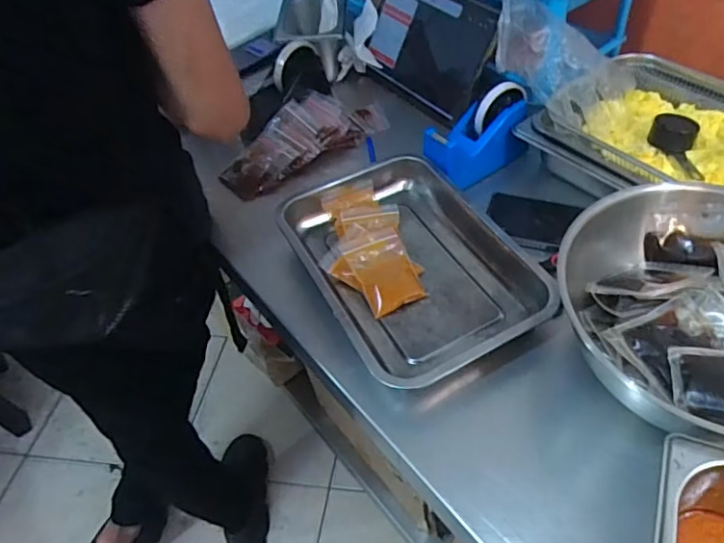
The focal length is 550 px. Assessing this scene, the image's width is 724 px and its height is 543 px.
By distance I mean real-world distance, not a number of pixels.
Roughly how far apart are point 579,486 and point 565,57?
502 millimetres

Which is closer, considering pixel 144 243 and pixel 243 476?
pixel 144 243

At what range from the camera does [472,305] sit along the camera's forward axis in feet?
1.96

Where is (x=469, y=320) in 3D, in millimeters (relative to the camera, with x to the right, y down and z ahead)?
(117, 52, 582)

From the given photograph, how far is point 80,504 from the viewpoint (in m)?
1.35

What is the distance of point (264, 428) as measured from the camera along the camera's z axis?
1506mm

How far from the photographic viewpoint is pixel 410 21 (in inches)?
34.50

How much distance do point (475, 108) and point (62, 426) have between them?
4.457 feet

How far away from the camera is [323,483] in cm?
131.1

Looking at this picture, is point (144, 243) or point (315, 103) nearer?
point (144, 243)

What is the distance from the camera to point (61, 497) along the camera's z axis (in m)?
1.36

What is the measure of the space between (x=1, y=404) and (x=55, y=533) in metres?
0.39

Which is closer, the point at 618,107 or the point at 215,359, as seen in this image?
the point at 618,107

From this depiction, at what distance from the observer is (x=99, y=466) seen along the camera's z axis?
1.43 m

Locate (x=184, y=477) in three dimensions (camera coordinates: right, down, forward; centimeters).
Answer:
(-35.2, 41.1, 113.4)

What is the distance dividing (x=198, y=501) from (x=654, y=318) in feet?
3.32

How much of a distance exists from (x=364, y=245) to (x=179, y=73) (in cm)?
26.9

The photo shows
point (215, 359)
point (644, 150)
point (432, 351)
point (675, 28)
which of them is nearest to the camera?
point (432, 351)

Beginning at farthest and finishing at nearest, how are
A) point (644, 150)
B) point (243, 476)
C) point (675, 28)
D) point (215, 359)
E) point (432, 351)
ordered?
point (215, 359)
point (243, 476)
point (675, 28)
point (644, 150)
point (432, 351)

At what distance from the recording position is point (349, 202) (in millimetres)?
686

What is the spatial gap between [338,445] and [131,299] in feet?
2.36

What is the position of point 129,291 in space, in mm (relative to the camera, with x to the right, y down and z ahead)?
(-246, 21, 609)

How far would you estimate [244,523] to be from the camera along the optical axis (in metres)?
1.21
